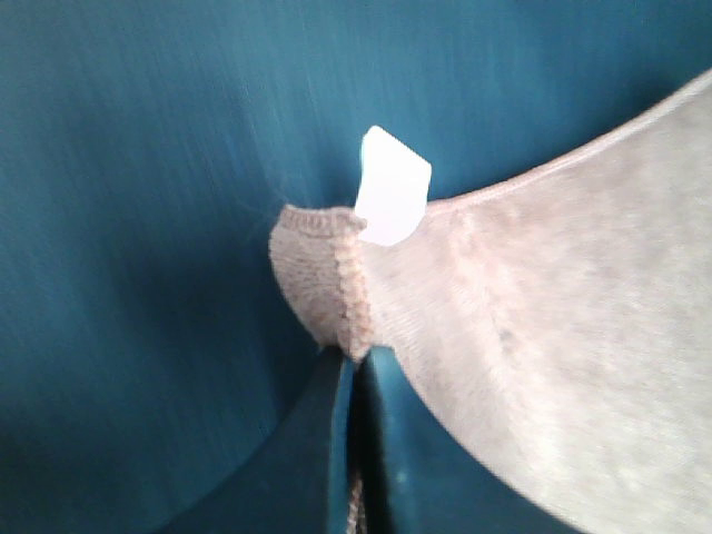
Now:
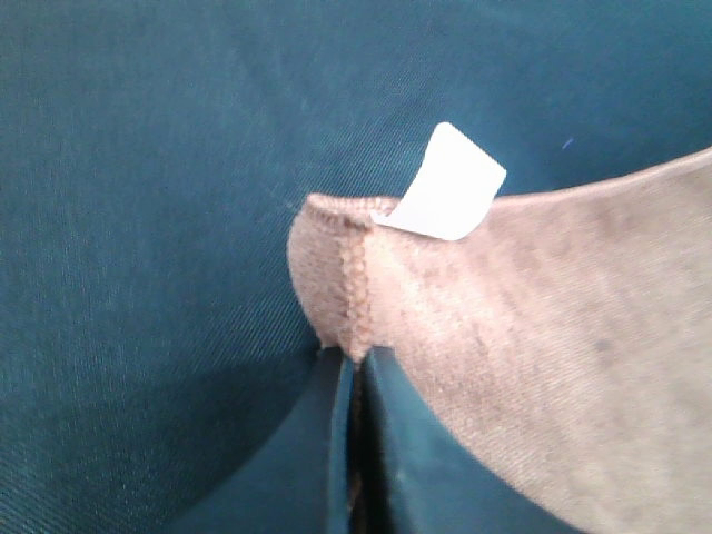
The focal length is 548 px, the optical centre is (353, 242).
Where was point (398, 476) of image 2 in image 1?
on the gripper
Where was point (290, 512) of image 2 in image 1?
on the gripper
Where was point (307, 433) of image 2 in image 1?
on the gripper
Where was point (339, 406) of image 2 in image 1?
on the gripper
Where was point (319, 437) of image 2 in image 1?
on the gripper
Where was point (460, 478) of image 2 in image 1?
on the gripper
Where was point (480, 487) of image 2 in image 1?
on the gripper
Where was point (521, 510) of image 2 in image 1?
on the gripper
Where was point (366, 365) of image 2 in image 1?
on the gripper
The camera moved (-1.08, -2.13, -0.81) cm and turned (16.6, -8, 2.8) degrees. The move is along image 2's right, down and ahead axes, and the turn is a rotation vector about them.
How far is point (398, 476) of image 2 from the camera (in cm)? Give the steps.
Same point in image 1: it moves with the camera, so can't triangulate
Estimated depth ≈ 7.1 cm
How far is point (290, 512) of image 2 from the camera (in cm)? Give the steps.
Same point in image 1: it moves with the camera, so can't triangulate
Estimated depth ≈ 6.2 cm
